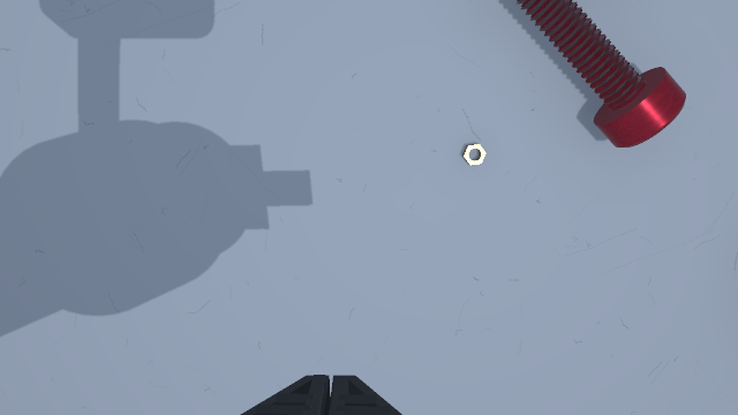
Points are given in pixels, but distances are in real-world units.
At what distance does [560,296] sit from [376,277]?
97 mm

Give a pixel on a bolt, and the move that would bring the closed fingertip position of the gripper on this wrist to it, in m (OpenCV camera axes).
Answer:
(610,75), offset (0.116, -0.095, 0.156)

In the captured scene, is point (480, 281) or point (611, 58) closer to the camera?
point (611, 58)

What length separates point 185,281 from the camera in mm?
301

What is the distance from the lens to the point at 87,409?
1.011 ft

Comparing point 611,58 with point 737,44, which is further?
point 737,44

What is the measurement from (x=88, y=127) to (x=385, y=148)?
14.2 centimetres

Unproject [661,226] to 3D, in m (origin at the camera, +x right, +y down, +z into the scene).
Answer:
(0.151, 0.010, 0.312)

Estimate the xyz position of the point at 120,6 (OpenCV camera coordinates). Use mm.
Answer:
(-115, -93, 280)

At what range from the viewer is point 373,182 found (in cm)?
30.0

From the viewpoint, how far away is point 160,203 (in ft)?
0.967

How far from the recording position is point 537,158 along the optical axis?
30.3 centimetres

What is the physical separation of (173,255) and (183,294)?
21 mm

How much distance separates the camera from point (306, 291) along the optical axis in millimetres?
306

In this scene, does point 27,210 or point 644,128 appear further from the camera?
point 27,210

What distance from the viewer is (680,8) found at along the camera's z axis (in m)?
0.296

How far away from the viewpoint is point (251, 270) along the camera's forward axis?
30.3cm

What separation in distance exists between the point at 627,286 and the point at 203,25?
0.819 feet

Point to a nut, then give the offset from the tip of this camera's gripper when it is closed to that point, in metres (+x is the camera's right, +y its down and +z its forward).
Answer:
(480, 153), offset (0.062, -0.062, 0.181)
